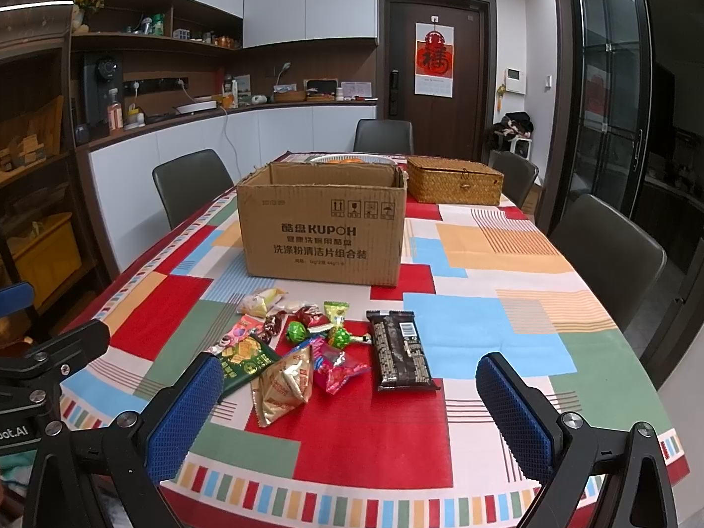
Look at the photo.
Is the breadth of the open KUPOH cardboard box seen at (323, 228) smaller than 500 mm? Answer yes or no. Yes
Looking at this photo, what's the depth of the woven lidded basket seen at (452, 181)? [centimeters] 75.4 cm
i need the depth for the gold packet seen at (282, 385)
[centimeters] 25.7 cm
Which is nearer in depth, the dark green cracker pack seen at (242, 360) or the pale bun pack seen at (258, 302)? The dark green cracker pack
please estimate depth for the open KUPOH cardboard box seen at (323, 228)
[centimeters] 41.1 cm
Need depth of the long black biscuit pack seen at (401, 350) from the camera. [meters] 0.319 m
